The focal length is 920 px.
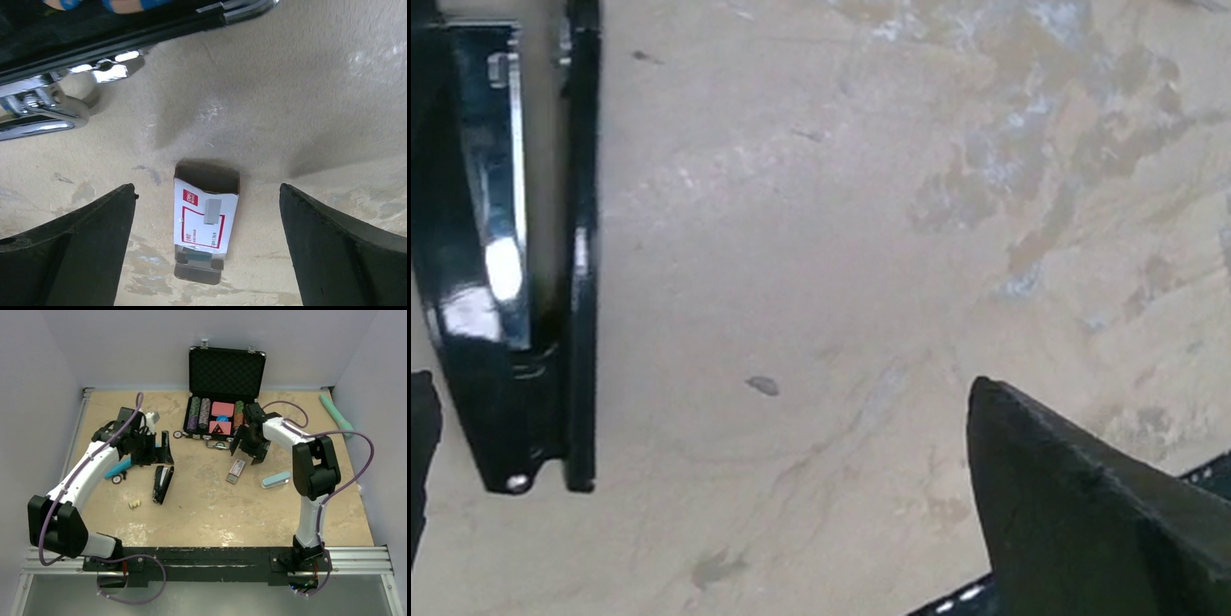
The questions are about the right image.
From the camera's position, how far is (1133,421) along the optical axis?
17.11 inches

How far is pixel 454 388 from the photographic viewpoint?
0.250 metres

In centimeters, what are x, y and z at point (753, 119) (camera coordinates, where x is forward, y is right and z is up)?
(28.7, -2.2, 6.0)

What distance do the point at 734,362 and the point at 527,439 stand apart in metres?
0.081

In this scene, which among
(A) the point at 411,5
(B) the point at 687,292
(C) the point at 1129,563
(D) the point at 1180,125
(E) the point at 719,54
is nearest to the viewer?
(C) the point at 1129,563

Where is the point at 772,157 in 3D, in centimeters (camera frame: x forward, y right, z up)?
(29.6, -1.6, 4.9)

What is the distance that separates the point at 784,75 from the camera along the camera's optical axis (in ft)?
0.940

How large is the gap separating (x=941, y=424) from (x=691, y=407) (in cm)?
11.1

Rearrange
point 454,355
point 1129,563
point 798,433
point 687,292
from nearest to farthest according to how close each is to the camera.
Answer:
point 1129,563
point 454,355
point 687,292
point 798,433

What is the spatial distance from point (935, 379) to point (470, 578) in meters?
0.185

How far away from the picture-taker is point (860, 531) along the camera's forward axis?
0.382 metres

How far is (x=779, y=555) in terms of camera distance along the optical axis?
1.203 feet

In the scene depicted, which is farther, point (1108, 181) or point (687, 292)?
point (1108, 181)

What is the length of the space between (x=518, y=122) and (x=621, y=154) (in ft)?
0.149

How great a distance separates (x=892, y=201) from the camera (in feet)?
1.065

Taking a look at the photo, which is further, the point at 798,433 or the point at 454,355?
the point at 798,433

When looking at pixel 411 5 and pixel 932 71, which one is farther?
pixel 932 71

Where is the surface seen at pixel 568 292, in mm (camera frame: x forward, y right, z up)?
(250, -70, 5)

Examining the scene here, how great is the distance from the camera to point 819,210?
0.312 meters

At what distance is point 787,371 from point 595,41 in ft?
0.486

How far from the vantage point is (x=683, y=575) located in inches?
13.72

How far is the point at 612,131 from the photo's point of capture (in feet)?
0.879

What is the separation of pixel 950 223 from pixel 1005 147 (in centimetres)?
3.5
